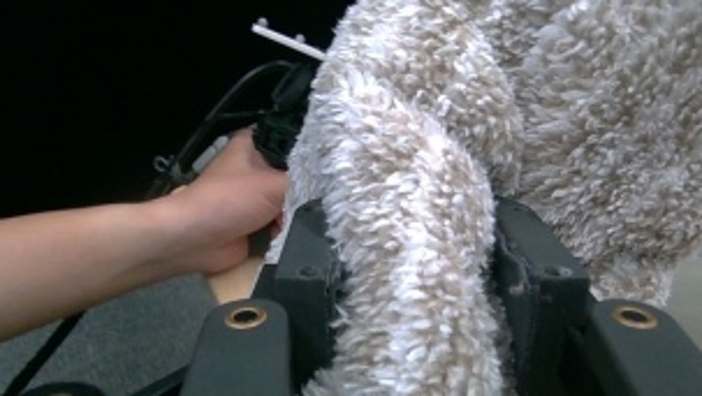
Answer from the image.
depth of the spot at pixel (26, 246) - 31 cm
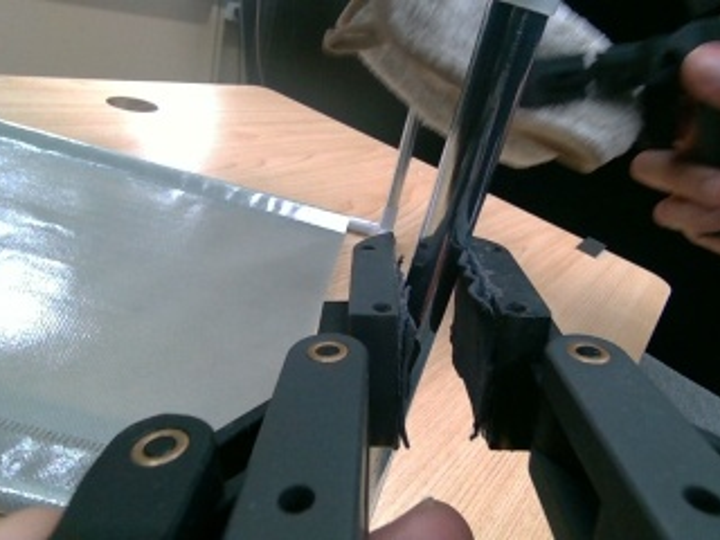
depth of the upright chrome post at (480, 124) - 8 cm
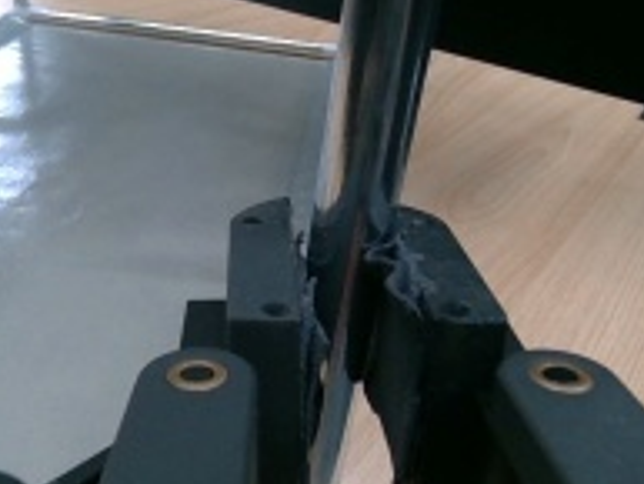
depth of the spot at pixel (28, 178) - 33 cm
